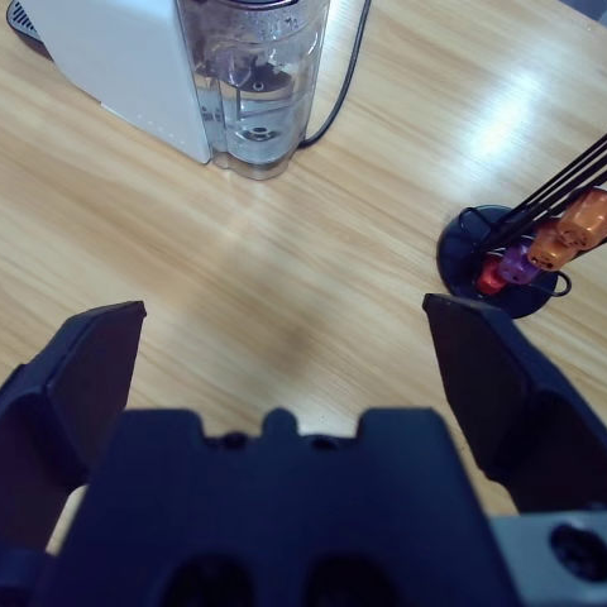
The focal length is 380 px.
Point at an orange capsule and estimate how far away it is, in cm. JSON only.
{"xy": [601, 211], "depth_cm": 21.3}
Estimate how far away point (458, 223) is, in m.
0.352
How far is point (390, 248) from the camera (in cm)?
35.4
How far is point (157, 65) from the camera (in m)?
0.265
